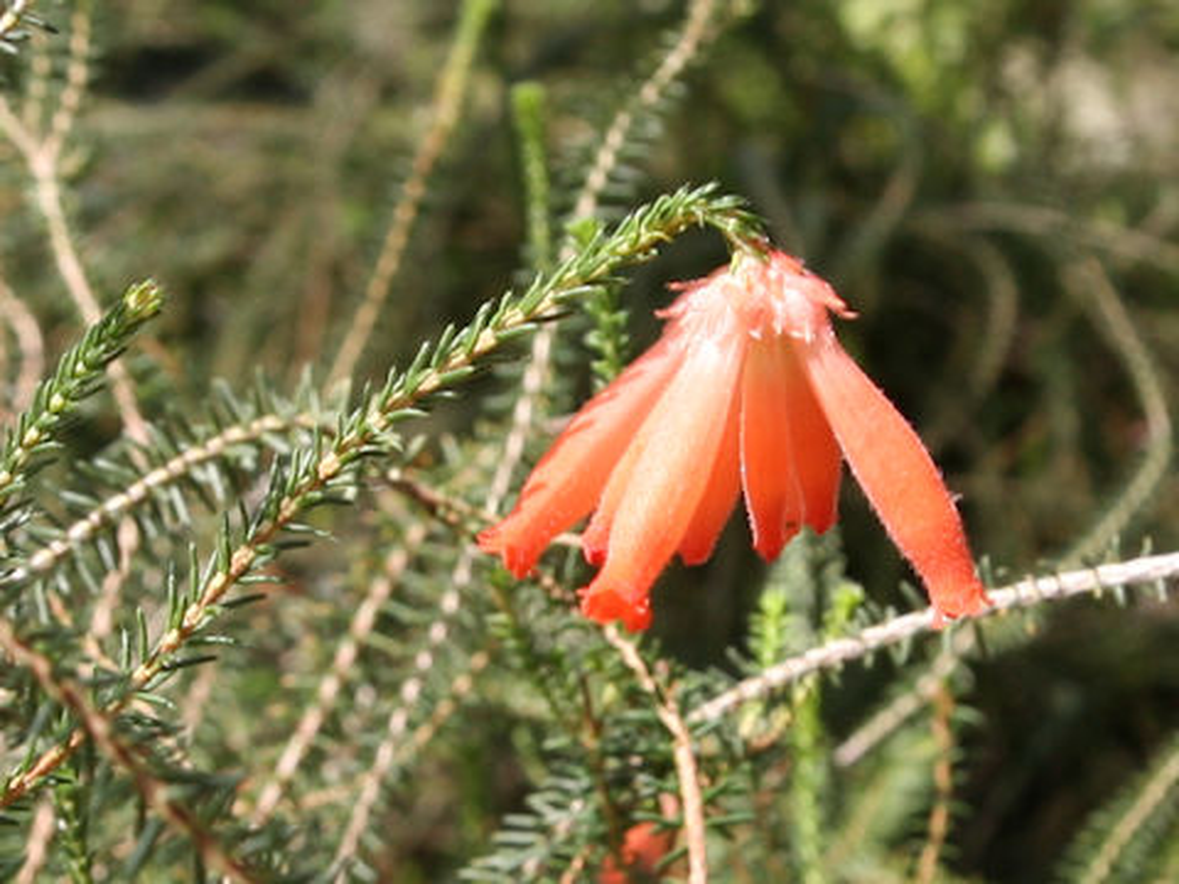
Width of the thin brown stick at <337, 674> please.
Just about 0.002 m.
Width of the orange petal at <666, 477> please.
Just about 0.005 m.
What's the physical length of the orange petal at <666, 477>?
Maybe 0.023 m.
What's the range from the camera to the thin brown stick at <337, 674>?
I'd estimate 0.211 m.
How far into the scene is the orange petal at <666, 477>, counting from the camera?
Approximately 0.158 m.
